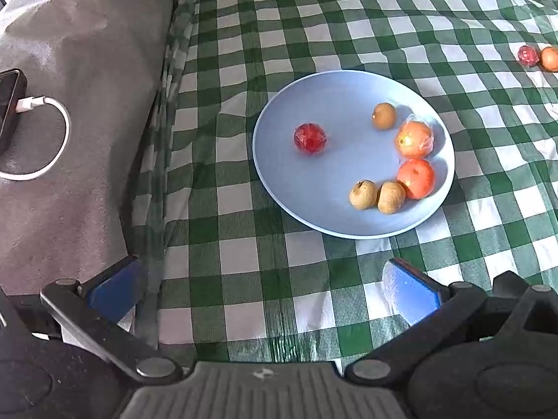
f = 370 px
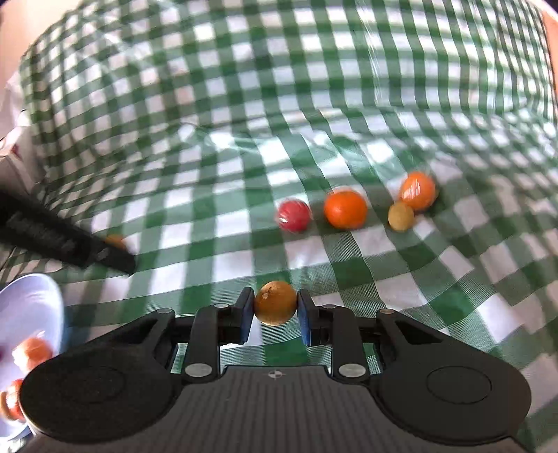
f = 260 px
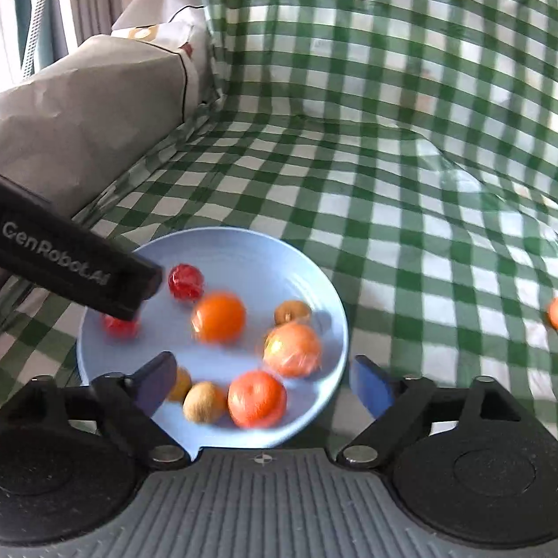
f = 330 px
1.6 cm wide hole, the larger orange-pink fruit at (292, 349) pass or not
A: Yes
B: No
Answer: B
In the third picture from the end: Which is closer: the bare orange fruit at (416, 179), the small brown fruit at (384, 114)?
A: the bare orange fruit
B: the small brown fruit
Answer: A
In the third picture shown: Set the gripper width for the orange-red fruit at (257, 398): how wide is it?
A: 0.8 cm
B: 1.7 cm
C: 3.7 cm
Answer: C
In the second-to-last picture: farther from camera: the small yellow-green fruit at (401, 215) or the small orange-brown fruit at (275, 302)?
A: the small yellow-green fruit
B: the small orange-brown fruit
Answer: A
